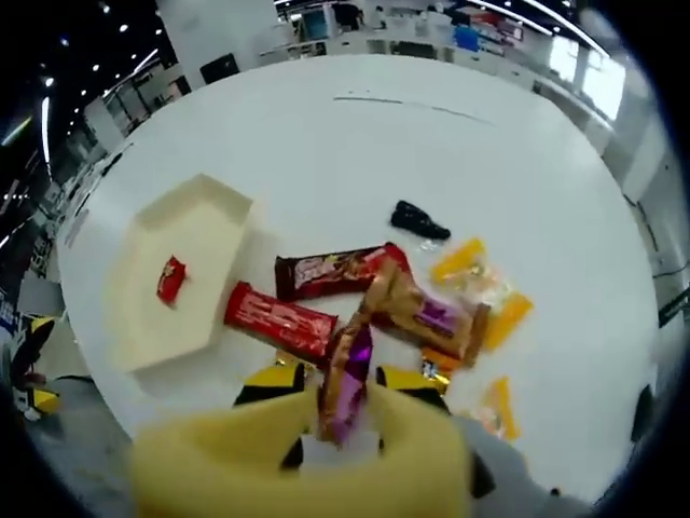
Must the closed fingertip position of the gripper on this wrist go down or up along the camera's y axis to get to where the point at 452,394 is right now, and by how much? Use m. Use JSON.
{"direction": "down", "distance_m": 0.028}

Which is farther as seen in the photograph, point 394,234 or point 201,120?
point 201,120

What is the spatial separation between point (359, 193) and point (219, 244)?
13.8 centimetres

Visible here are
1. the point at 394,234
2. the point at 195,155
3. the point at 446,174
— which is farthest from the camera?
the point at 195,155

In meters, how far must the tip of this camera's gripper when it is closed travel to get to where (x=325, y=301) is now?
0.05

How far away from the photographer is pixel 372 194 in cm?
20.0

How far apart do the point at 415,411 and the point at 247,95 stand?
0.69 meters

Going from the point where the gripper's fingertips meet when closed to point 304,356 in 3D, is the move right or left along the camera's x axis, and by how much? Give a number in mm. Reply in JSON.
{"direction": "left", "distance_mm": 33}

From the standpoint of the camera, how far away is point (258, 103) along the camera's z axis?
38.6 centimetres

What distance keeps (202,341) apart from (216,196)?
14.5 cm

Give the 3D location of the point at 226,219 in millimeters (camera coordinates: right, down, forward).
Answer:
(-110, -45, 199)

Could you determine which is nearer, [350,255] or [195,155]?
[350,255]

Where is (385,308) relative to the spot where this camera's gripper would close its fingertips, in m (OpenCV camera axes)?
(0.017, -0.029, 0.009)

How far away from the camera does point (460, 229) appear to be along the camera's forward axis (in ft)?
0.56

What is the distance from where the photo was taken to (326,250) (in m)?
0.18

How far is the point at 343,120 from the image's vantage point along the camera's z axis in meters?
0.28

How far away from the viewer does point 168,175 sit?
293 millimetres

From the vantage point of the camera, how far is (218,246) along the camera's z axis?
18.6cm

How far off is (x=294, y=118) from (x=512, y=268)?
35.9 cm

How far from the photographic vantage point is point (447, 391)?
118mm

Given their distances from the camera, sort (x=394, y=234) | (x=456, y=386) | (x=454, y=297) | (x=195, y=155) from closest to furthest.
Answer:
(x=456, y=386)
(x=454, y=297)
(x=394, y=234)
(x=195, y=155)

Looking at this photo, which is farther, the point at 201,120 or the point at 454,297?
the point at 201,120

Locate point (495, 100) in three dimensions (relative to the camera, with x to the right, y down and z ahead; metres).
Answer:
(0.360, -0.380, 0.322)

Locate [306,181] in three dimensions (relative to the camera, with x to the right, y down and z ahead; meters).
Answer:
(-0.034, -0.085, 0.220)

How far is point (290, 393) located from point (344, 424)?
41 mm

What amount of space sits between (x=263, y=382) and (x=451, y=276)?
13.0cm

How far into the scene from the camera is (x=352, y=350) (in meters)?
0.11
